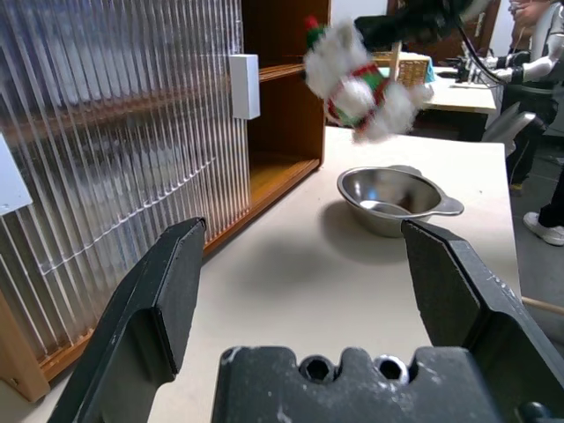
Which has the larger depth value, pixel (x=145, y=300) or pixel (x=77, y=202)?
Pixel (x=77, y=202)

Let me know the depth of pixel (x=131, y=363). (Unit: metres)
0.066 meters

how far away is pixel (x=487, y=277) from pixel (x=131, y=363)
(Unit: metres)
0.076 meters

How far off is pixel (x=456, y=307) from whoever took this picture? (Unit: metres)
0.078 meters

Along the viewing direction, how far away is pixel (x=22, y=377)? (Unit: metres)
0.204 meters

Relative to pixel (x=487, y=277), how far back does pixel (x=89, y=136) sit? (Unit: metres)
0.150 meters

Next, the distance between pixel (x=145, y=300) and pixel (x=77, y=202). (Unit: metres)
0.194 meters

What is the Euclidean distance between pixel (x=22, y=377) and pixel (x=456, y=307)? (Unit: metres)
0.243 meters

